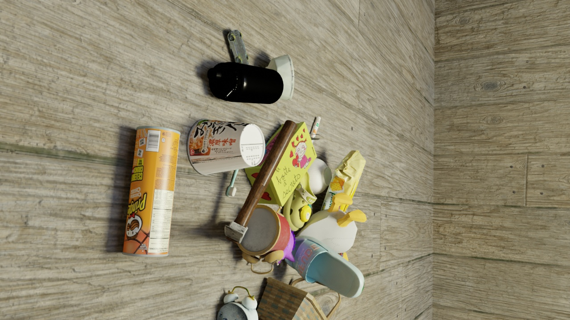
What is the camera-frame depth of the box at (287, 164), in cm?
106.7
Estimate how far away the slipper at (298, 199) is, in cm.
116.0
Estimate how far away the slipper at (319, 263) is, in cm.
105.8
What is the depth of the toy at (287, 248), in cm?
107.8
